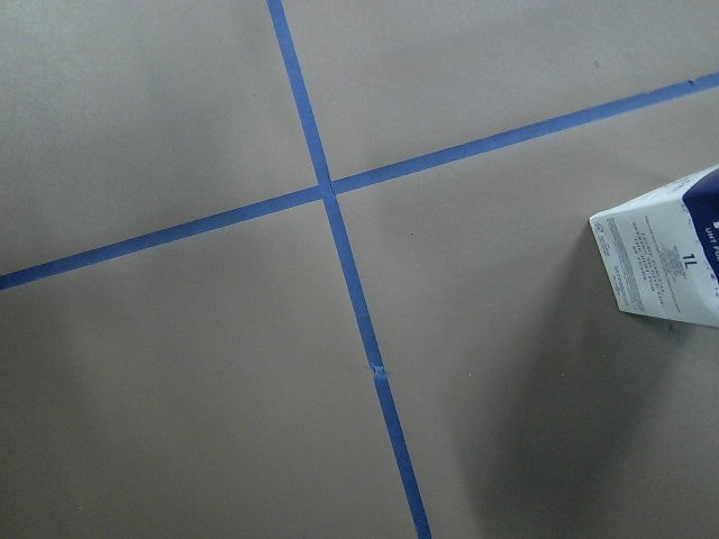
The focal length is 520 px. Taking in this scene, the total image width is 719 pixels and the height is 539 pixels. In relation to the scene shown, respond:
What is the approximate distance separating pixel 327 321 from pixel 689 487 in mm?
283

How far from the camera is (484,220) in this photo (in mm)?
369

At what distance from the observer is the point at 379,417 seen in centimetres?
37.3

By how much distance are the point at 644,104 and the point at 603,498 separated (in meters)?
0.28

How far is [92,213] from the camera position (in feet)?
1.23

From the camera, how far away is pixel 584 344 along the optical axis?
369 mm

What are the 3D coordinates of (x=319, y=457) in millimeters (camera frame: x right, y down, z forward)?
(-29, 133, 375)

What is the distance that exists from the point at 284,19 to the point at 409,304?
0.22 metres

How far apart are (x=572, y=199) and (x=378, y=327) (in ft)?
0.54

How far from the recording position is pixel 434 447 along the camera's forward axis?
1.224 ft

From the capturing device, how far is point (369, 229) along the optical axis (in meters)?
0.37

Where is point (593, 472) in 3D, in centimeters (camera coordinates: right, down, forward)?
(16.6, 14.2, 37.1)

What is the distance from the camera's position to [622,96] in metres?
0.36

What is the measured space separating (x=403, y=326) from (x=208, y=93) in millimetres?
216

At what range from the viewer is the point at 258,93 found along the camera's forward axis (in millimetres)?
370

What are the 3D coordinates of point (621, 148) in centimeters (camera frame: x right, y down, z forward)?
(18.3, -8.7, 36.6)

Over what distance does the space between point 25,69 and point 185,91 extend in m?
0.12

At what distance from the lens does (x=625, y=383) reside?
369 mm
